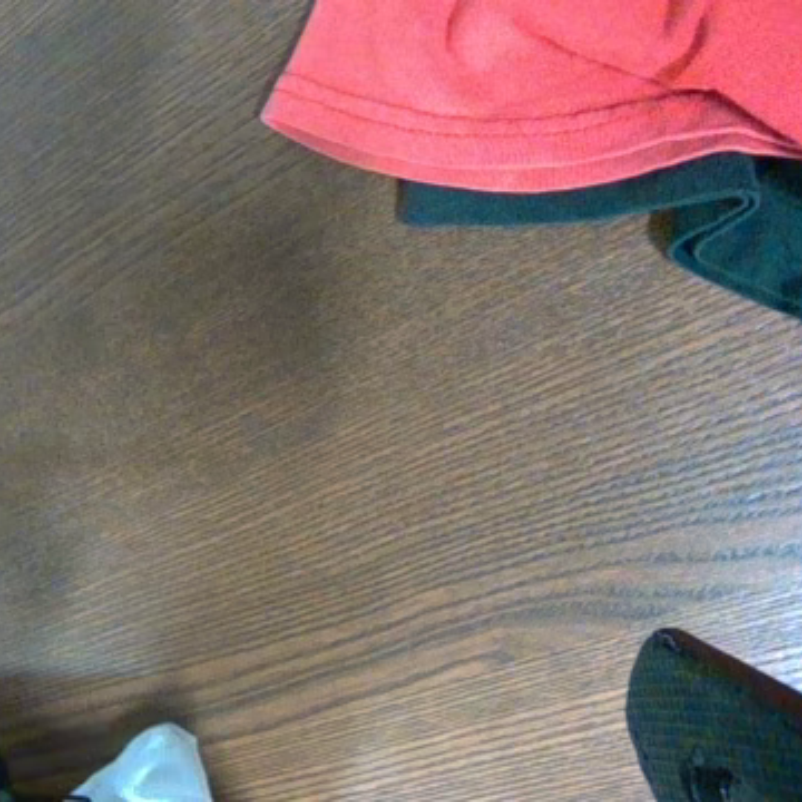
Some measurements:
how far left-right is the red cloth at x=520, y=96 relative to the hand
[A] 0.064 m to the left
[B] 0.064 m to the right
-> B
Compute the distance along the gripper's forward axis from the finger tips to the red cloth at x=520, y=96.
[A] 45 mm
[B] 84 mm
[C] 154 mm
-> C
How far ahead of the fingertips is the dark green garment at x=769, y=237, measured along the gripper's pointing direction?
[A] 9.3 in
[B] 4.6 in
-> B
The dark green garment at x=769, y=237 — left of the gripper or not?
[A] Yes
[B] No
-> B
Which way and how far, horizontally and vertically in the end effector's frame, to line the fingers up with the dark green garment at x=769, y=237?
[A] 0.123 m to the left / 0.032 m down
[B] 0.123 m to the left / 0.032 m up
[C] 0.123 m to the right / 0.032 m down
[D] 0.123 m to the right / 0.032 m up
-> D
